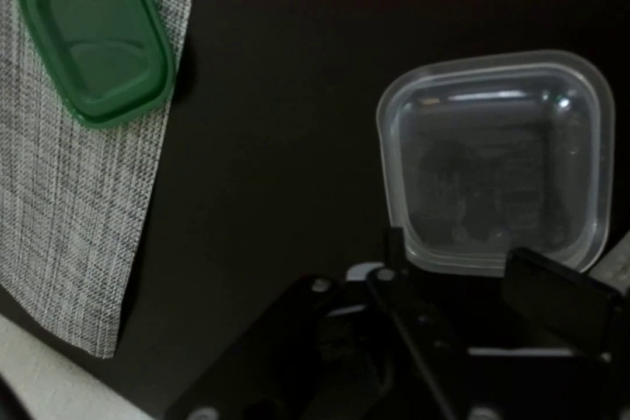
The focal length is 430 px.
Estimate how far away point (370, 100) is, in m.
0.192
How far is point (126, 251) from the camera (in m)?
0.286
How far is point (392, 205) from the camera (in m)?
0.205
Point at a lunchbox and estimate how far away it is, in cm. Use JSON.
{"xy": [495, 163], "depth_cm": 18.1}
